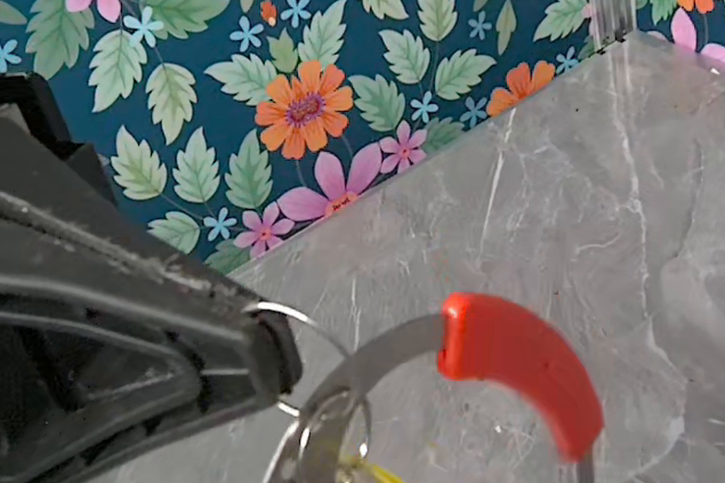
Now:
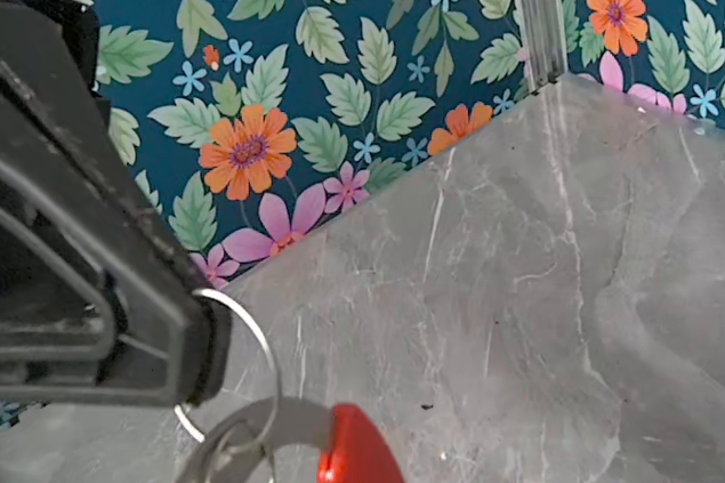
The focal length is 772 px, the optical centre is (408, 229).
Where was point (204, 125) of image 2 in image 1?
[261, 81]
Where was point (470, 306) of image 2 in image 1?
[530, 275]
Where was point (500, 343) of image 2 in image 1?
[560, 314]
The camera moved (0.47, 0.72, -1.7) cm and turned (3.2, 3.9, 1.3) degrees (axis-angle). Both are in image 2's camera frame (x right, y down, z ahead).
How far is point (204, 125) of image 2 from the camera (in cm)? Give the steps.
In image 1: (261, 81)
Lens distortion: small, but non-square pixels can throw off triangulation
Estimated depth ≈ 76.1 cm
